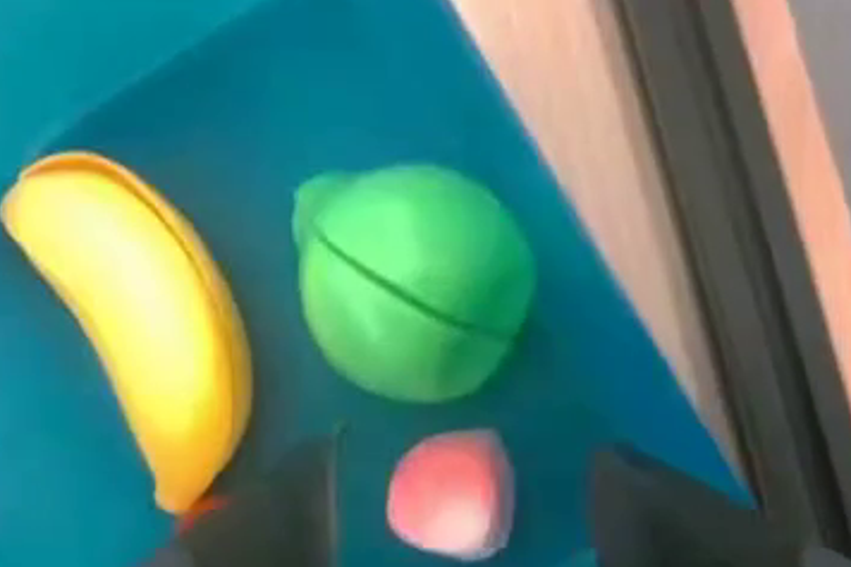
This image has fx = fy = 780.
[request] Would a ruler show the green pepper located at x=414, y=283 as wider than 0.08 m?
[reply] no
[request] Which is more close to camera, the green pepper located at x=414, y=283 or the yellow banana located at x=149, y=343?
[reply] the green pepper
